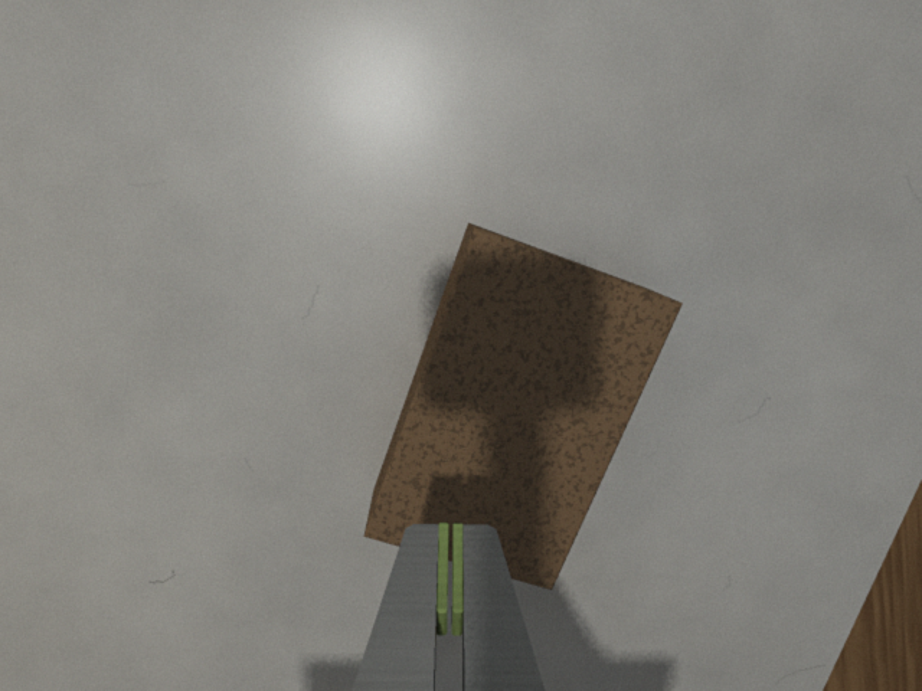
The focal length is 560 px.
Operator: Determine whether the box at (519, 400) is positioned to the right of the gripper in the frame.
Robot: Yes
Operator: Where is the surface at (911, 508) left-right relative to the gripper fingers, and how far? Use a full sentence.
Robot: The off-center distance of the surface at (911, 508) from the gripper centerline is 156 millimeters to the right.
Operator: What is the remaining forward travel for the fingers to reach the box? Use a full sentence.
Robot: The axial distance from the jaws to the box is 43 millimeters.
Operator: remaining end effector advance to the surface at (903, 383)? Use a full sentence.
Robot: Depth-wise, along the approach, the surface at (903, 383) lies in front of the fingers by 71 millimeters.
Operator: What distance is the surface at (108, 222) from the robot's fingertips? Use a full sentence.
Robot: Right now, the surface at (108, 222) is 130 millimeters from the gripper tips.
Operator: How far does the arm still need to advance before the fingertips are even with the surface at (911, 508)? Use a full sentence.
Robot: Looking down the gripper's axis, the fingertips are behind the surface at (911, 508) by 52 millimeters.
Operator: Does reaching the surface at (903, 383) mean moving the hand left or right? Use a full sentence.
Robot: To center on the surface at (903, 383), the arm must translate right.
